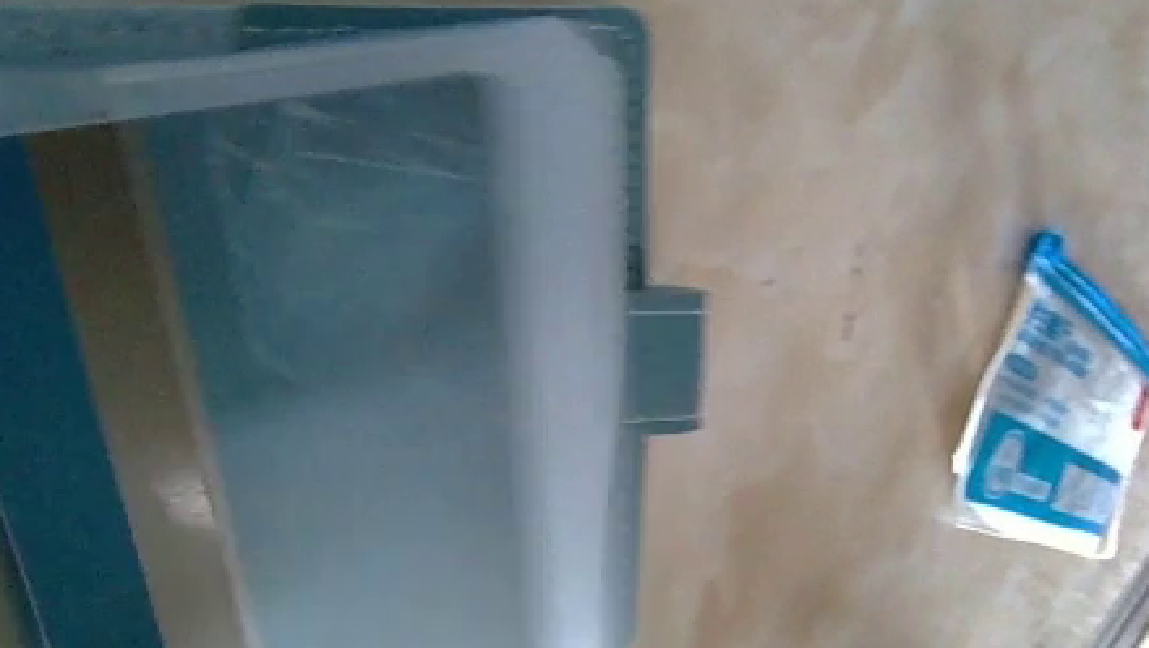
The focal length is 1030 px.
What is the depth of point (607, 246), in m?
0.14
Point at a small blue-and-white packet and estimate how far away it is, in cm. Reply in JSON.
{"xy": [1064, 401], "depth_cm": 32.1}
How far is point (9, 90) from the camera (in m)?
0.09
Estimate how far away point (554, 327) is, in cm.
13.3
